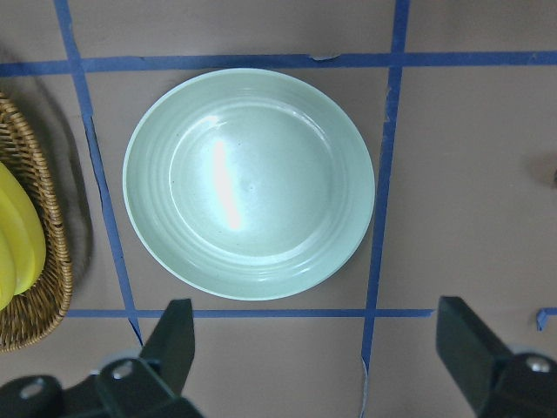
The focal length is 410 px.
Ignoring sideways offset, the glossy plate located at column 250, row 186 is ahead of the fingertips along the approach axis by 0.182 m.
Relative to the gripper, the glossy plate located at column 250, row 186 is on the left.
